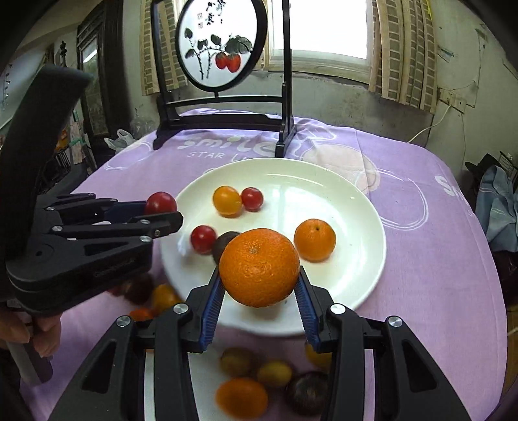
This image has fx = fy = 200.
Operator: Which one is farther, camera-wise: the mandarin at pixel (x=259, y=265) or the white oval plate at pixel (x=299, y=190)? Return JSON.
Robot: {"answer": "white oval plate"}
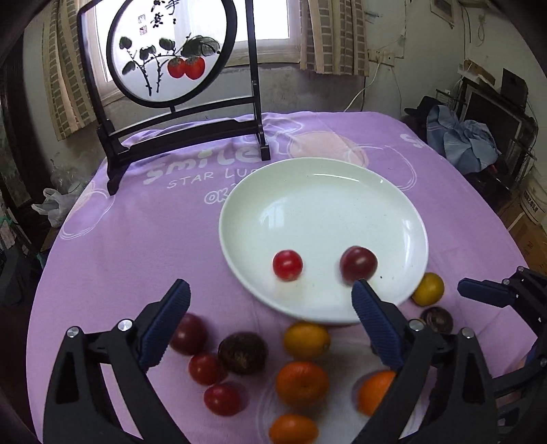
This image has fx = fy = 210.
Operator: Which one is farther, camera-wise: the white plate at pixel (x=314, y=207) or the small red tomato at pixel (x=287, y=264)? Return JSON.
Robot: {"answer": "white plate"}
